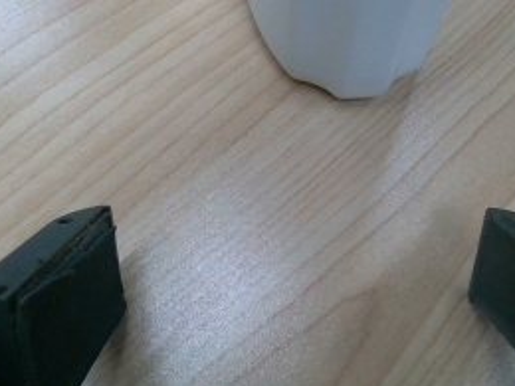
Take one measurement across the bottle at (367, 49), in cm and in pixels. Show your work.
Real span ≈ 4.5 cm
Endpoints: (270, 49), (428, 49)
Span in pixels = 428 − 270 = 158 px
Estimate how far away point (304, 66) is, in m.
0.121
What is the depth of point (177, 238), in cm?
10.8
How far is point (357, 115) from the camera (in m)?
0.125
